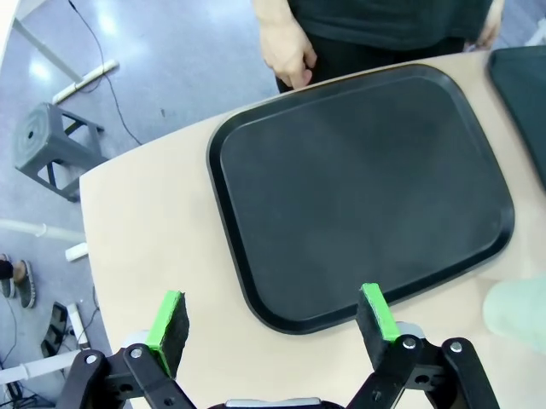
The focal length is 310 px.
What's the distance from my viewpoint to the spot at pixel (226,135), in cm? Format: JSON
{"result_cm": 36.1}
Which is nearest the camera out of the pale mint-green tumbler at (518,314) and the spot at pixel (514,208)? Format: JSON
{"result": "pale mint-green tumbler at (518,314)"}
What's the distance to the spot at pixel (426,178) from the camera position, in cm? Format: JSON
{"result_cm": 32.9}
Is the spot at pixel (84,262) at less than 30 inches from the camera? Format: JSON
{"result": false}
